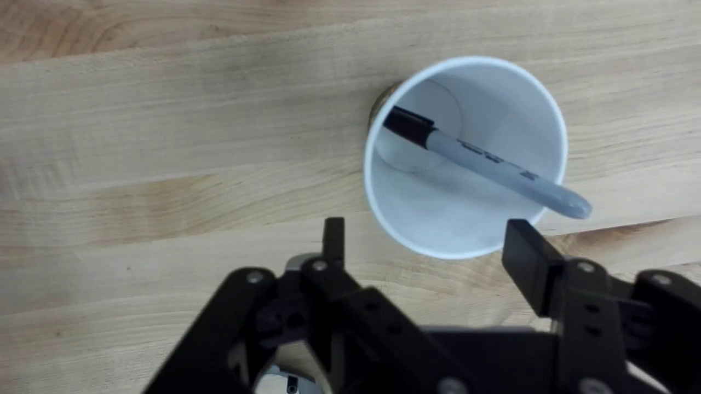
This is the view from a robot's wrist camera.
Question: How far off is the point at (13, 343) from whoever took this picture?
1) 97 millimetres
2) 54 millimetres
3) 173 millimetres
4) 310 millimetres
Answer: 4)

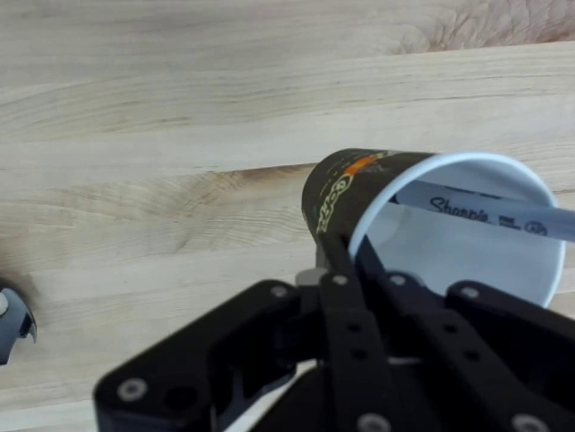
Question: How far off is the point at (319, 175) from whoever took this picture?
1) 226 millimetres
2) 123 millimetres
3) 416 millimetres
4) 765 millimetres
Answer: 1)

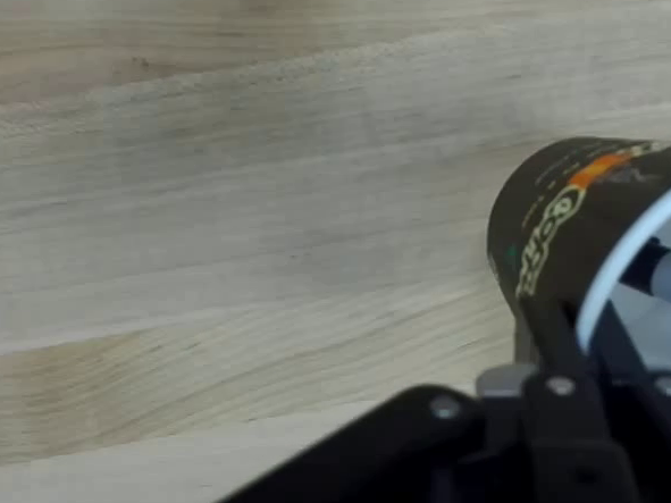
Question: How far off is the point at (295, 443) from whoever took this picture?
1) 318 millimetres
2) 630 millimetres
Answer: 1)

